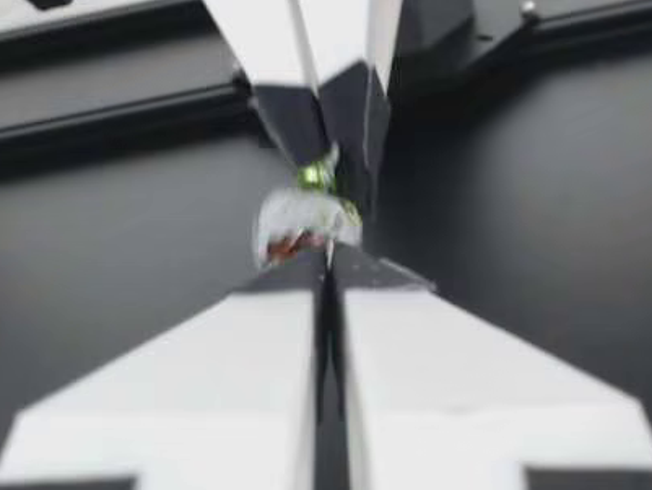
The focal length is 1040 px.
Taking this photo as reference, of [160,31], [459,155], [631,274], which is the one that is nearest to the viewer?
[631,274]

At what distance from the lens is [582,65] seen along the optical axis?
1.997 feet

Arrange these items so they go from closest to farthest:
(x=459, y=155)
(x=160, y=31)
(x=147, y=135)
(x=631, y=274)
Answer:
(x=631, y=274) → (x=459, y=155) → (x=147, y=135) → (x=160, y=31)

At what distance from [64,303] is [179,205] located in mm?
89

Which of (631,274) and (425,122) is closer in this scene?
(631,274)

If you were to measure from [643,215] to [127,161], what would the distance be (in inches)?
12.45

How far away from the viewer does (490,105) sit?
1.962ft

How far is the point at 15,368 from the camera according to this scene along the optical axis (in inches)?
20.02

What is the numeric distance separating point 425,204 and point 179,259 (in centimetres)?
13.2

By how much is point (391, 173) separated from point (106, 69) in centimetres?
29.0

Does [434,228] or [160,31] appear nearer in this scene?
[434,228]

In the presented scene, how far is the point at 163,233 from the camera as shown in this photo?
0.571m

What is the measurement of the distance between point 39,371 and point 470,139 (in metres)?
0.259

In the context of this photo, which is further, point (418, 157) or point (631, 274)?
point (418, 157)

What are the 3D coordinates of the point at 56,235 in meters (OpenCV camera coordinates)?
(-0.154, -0.006, 0.595)

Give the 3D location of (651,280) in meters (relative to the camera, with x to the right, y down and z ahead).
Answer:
(0.143, 0.016, 0.454)

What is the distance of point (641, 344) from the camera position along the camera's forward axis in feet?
1.397

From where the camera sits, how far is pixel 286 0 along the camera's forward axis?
244 mm

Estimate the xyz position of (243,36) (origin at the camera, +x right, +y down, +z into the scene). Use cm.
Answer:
(-2.0, -5.0, 25.0)

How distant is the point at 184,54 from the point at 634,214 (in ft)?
1.240

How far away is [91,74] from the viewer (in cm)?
75.8

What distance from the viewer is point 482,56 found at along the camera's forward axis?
0.606m

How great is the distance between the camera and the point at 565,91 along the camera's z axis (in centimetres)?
59.1
